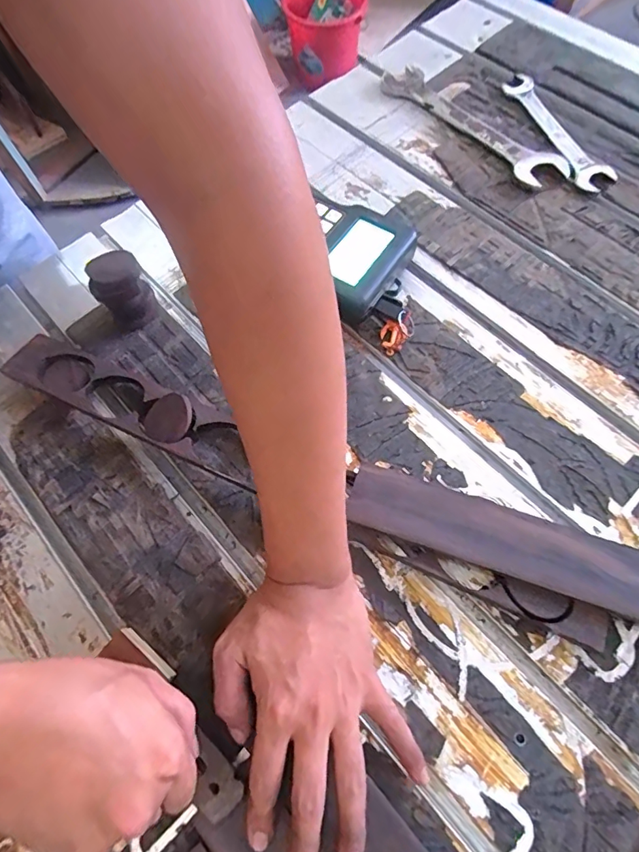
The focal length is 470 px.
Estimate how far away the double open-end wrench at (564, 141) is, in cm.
52.6
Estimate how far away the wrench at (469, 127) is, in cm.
54.0
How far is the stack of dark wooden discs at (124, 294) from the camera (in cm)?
42.2
